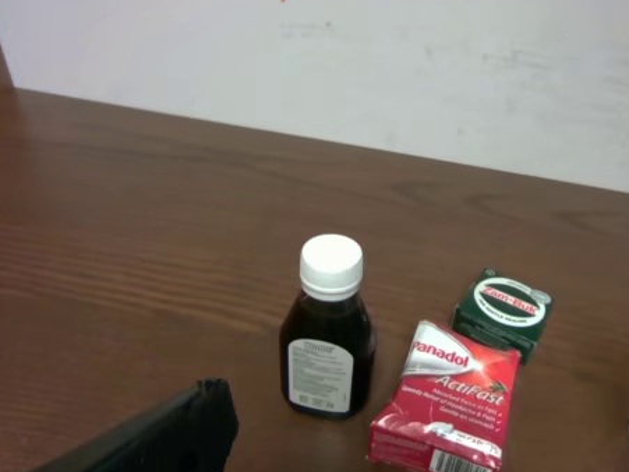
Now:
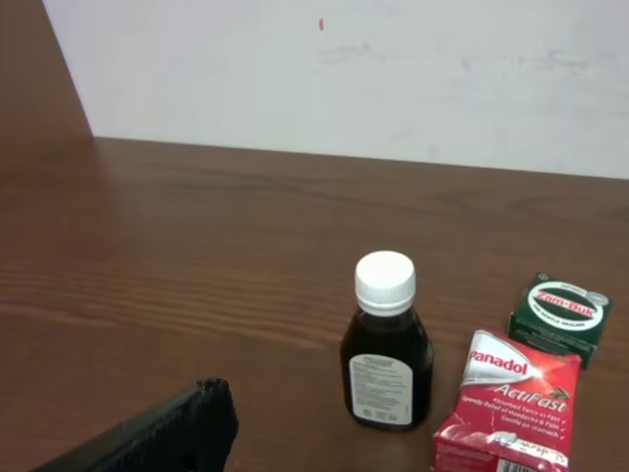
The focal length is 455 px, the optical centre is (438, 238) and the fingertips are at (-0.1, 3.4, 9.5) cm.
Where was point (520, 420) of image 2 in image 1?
[457, 412]
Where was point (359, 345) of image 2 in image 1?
[299, 330]
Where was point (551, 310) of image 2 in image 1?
[496, 305]
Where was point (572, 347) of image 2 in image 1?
[513, 342]
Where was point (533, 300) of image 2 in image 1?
[479, 295]
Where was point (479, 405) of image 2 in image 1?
[418, 395]
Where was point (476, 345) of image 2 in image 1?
[419, 336]
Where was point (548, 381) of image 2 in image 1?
[488, 375]
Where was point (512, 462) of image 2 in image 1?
[447, 453]
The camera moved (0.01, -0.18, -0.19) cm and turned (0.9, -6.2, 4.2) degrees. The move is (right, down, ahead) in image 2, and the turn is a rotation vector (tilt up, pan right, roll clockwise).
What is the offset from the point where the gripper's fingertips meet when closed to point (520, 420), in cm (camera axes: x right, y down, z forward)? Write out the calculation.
Same point in image 1: (457, 412)
Lens distortion: small
Corrected for the turn = (457, 412) rotated by (-0.9, 6.2, -4.2) degrees = (520, 419)
Parallax in y = 419 − 420 = -1 px, too small to triangulate
Depth ≈ 24.1 cm
Right of the camera = (x − centre x) × depth ÷ focal length = (520 − 438) × 24.1 ÷ 455 = 4.3 cm
Down from the camera = (y − centre y) × depth ÷ focal length = (420 − 238) × 24.1 ÷ 455 = 9.6 cm
Offset = (right, down, depth) − fingertips = (4.3, 9.6, 24.1) − (-0.1, 3.4, 9.5) = (4.4, 6.2, 14.6) cm
Between the fingers? no
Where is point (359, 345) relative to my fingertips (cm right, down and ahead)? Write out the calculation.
Same point in image 1: (299, 330)
Lens distortion: small
Corrected for the turn = (299, 330) rotated by (-0.9, 6.2, -4.2) degrees = (358, 343)
Parallax in y = 343 − 345 = -2 px, too small to triangulate
Depth ≈ 23.9 cm
Right of the camera = (x − centre x) × depth ÷ focal length = (359 − 438) × 23.9 ÷ 455 = -4.1 cm
Down from the camera = (y − centre y) × depth ÷ focal length = (345 − 238) × 23.9 ÷ 455 = 5.6 cm
Offset = (right, down, depth) − fingertips = (-4.1, 5.6, 23.9) − (-0.1, 3.4, 9.5) = (-4.0, 2.2, 14.4) cm
Between the fingers? no
